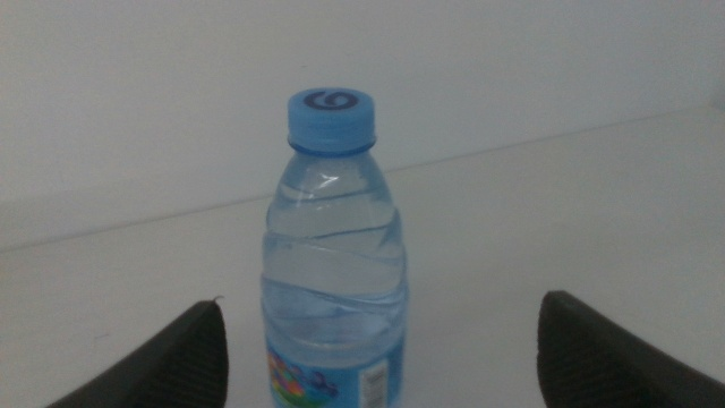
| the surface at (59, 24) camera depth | 318 mm |
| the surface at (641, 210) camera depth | 432 mm |
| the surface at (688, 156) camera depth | 522 mm |
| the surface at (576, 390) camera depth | 100 mm |
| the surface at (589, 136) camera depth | 554 mm |
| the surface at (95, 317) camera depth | 313 mm |
